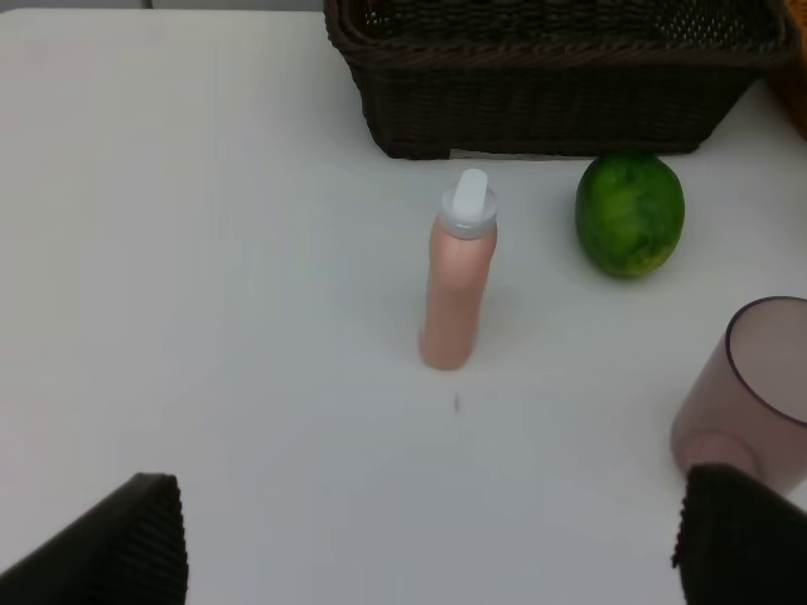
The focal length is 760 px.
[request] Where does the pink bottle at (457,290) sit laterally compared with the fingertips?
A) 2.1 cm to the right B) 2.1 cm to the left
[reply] A
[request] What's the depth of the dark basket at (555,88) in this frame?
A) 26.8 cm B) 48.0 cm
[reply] B
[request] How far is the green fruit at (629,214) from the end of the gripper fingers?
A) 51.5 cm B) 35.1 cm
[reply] B
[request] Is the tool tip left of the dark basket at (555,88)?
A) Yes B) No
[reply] A
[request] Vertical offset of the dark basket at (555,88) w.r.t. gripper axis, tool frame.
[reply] 1.3 cm up
